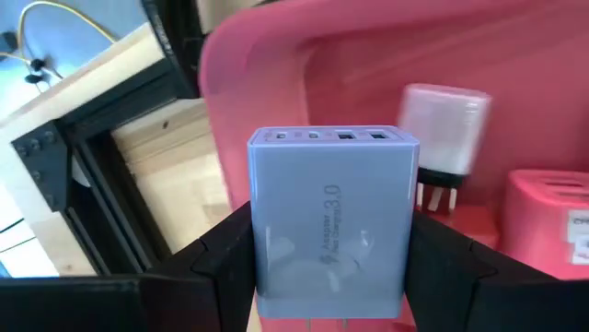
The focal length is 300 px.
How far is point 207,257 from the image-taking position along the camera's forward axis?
0.215 ft

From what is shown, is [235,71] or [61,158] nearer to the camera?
[235,71]

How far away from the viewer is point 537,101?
0.368 ft

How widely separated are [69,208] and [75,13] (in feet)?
0.461

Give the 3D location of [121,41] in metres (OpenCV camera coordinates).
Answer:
(-0.105, -0.076, 0.177)

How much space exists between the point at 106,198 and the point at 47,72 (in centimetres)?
10.4

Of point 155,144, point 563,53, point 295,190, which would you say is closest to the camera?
point 295,190

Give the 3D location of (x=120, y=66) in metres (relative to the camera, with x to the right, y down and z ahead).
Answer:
(-0.106, -0.061, 0.178)

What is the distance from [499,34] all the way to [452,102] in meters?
0.033

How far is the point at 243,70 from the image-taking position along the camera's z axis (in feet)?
0.326

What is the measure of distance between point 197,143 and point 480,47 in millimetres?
154

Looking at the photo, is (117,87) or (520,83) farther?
(117,87)

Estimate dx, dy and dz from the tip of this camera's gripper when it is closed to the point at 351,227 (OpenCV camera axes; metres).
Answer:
(0.005, -0.003, -0.028)

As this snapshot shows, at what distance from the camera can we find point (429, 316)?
0.078 m

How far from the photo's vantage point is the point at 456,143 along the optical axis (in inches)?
4.30

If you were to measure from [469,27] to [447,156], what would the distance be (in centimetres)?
5.0

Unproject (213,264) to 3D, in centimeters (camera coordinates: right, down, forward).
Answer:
(-1.8, 2.0, 6.3)

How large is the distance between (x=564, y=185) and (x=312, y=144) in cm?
9.9

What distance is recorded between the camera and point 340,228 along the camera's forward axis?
0.267 ft

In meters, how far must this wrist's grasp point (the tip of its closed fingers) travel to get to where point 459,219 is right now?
0.061

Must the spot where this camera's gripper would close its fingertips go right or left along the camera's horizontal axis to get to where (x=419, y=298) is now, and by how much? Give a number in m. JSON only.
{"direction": "right", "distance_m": 0.024}

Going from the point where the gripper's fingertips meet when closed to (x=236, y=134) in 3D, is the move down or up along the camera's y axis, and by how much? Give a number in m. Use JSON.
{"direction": "up", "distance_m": 0.032}

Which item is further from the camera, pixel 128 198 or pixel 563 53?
pixel 128 198

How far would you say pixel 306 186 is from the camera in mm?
79

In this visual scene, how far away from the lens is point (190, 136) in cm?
18.6

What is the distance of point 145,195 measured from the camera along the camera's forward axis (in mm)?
222

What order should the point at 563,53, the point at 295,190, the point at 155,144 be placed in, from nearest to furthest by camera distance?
the point at 295,190, the point at 563,53, the point at 155,144
